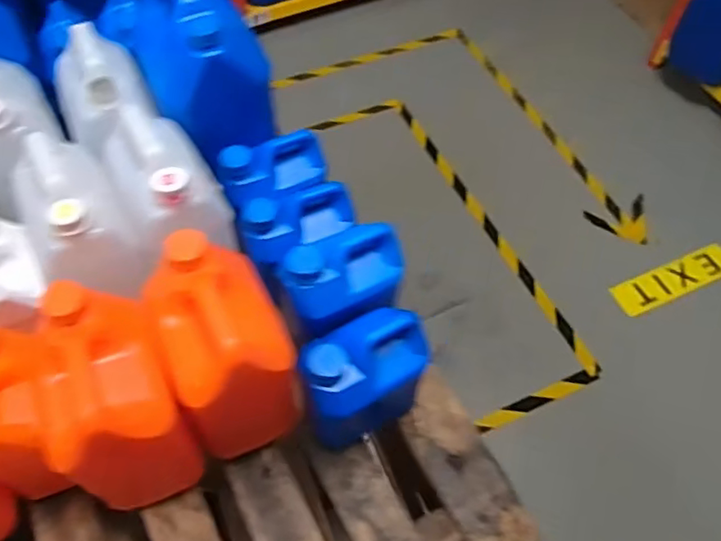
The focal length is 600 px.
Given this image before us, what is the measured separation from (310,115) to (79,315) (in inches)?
66.82

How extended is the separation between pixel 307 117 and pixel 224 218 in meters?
1.499

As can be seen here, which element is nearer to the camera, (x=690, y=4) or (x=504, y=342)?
(x=504, y=342)

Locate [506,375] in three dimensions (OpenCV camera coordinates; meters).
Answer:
(0.397, 0.285, 1.659)

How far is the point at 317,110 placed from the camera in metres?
2.201

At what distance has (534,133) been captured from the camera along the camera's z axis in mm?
2092

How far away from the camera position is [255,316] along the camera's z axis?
63.2cm

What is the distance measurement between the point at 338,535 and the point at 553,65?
7.745 ft

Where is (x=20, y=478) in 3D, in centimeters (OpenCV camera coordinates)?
(-44.0, 26.9, 74.9)

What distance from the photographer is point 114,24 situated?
1.004 m

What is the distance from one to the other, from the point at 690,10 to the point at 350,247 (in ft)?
6.339

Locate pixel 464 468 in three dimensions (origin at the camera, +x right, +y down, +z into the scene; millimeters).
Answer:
(142, 270, 826)

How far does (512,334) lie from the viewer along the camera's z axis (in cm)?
167.0

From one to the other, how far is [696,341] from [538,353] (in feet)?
2.048

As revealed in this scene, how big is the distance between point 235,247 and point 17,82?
0.408m

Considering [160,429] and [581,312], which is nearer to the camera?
[160,429]

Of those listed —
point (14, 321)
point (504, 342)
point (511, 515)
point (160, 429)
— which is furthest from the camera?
point (504, 342)

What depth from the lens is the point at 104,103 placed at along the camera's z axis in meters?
0.790

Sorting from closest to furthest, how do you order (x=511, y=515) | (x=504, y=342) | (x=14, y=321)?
(x=14, y=321) < (x=511, y=515) < (x=504, y=342)

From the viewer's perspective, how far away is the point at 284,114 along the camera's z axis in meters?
2.189

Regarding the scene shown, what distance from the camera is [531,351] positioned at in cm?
165.2

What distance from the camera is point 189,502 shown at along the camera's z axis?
786 mm
